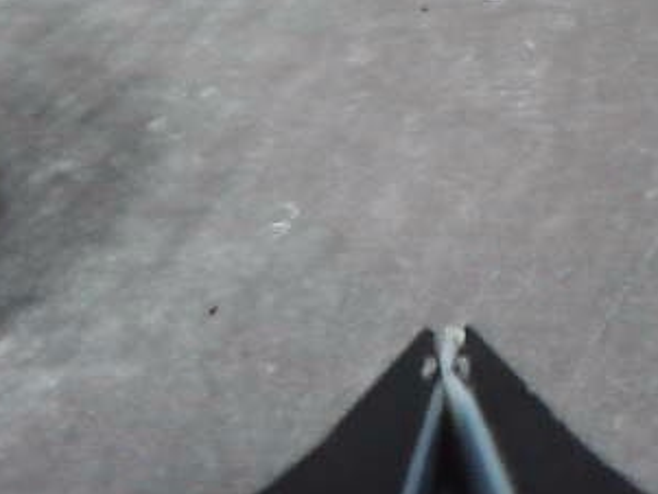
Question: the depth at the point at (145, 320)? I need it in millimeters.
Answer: It's 355 mm away.

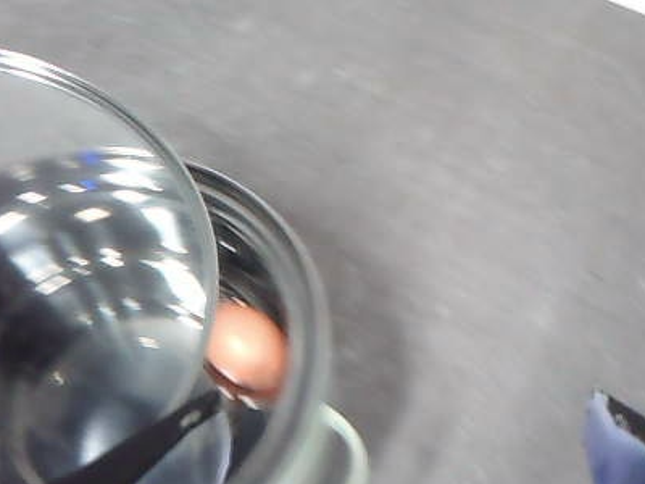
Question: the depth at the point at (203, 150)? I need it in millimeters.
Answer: It's 591 mm away.

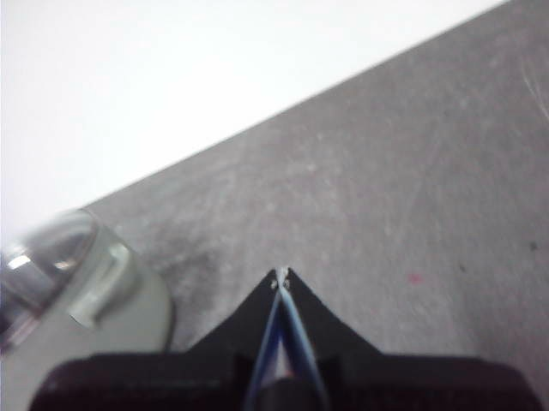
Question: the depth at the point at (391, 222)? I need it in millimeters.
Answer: It's 387 mm away.

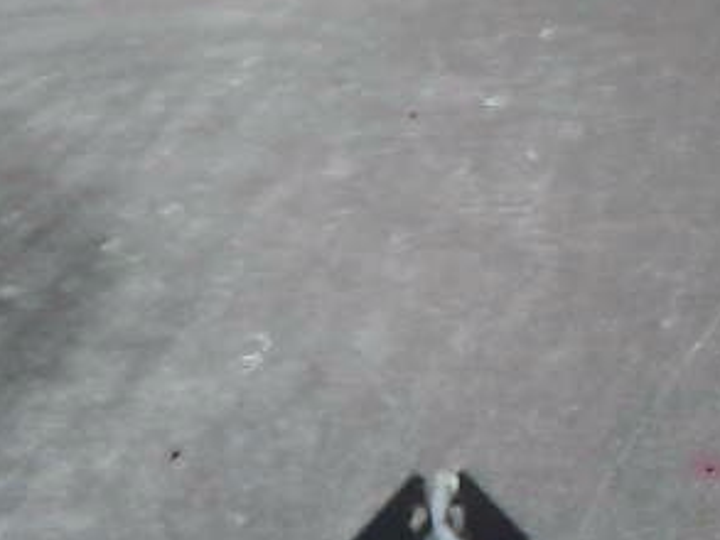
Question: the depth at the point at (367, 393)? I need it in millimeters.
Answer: It's 351 mm away.

